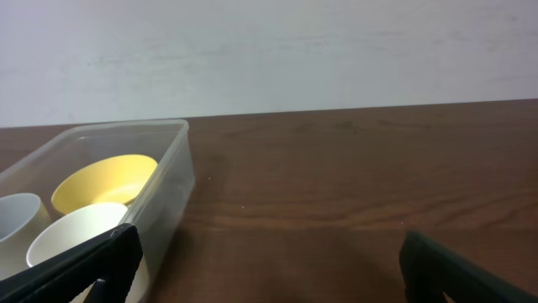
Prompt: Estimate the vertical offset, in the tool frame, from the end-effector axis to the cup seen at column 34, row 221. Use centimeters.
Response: The up/down offset of the cup seen at column 34, row 221 from the tool axis, in the gripper's frame, is 9.6 cm down.

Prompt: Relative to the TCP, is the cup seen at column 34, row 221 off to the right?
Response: no

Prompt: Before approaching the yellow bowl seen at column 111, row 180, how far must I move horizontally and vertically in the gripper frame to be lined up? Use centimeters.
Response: Go 20.7 cm to the left and 11.4 cm down.

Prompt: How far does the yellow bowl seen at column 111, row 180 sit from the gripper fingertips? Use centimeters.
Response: Distance is 33.5 cm.

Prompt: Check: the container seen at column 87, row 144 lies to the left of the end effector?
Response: yes

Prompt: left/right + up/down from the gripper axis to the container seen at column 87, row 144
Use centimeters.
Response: To center the container seen at column 87, row 144 on the tool axis, the gripper moves 25.6 cm to the left and 8.0 cm down.

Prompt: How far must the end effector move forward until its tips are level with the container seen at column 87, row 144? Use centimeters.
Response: Close to 27.8 cm.

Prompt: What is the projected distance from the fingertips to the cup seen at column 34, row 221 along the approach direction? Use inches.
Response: 5.2 in along the approach axis.

